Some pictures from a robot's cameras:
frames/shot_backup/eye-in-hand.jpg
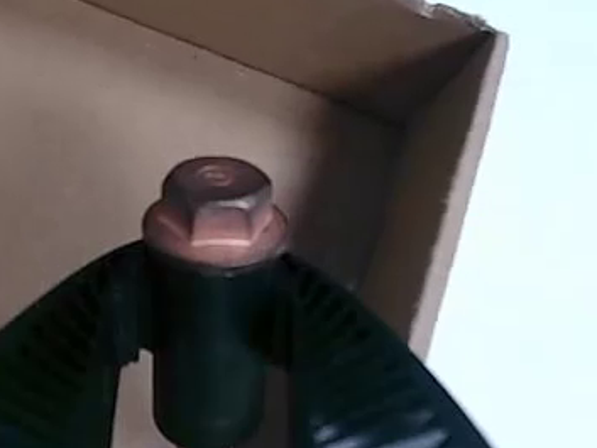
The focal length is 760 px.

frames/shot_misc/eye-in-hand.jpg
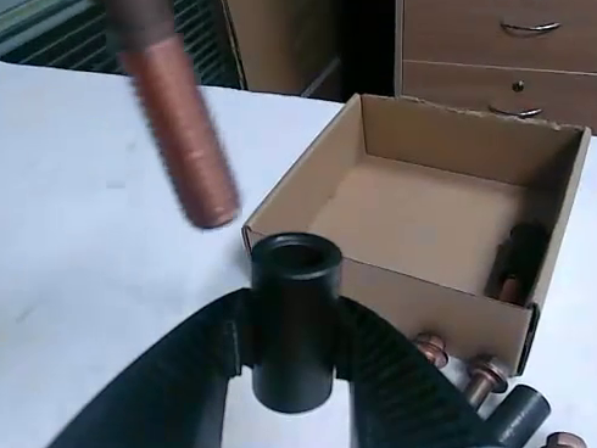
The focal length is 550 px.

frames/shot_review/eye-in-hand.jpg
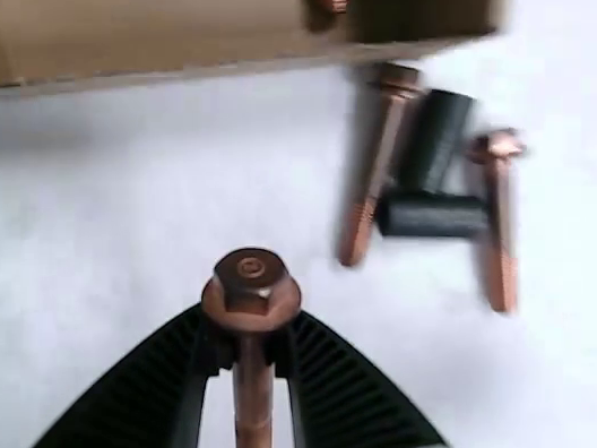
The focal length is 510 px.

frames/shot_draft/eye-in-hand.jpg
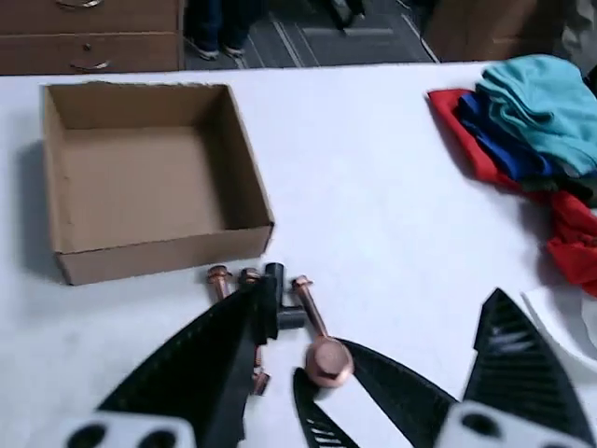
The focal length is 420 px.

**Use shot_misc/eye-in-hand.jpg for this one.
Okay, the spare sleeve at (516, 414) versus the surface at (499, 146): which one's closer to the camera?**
spare sleeve at (516, 414)

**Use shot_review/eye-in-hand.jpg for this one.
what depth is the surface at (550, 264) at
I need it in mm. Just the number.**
209

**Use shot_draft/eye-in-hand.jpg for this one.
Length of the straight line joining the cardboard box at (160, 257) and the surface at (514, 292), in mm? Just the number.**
333

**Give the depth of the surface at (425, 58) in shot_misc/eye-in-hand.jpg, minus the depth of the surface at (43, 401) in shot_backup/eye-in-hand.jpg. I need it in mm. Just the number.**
1086

